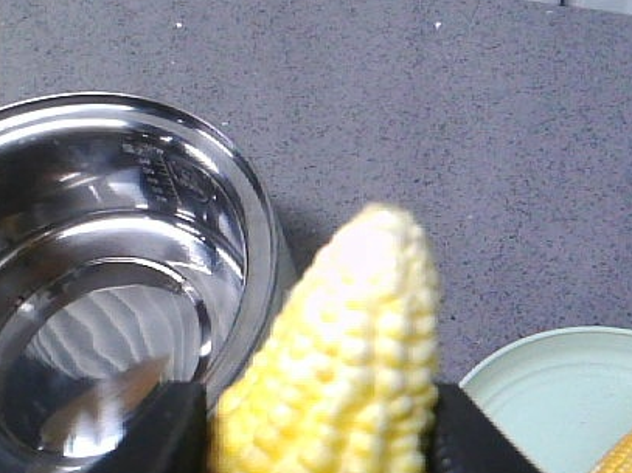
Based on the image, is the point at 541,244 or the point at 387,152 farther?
the point at 387,152

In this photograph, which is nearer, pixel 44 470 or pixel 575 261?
pixel 44 470

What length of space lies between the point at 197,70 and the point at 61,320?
0.26 m

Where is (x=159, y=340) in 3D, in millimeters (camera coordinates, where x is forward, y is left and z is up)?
(455, 93, -62)

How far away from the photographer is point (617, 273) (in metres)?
0.48

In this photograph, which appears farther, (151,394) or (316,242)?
(316,242)

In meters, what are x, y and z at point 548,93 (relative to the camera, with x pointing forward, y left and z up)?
(0.580, -0.174, 0.107)

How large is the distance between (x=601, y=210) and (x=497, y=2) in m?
0.23

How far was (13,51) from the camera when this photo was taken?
26.49 inches

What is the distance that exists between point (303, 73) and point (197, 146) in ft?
0.75

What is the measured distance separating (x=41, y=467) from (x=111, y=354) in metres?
0.07

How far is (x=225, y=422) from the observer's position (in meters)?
0.11

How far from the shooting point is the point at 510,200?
52.6cm

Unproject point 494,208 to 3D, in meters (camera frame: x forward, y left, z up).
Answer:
(0.524, -0.121, 0.019)

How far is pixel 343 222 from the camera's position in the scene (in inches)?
20.90

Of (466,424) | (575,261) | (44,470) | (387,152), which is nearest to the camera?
(466,424)

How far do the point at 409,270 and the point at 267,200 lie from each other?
0.28m

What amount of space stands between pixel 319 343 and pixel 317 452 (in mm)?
14

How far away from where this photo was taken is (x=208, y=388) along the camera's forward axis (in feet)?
1.09

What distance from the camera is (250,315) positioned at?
35.2 cm

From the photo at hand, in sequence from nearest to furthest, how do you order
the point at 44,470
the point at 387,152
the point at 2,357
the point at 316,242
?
the point at 44,470 → the point at 2,357 → the point at 316,242 → the point at 387,152

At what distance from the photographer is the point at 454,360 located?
46.2 cm

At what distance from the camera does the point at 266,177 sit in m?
0.56
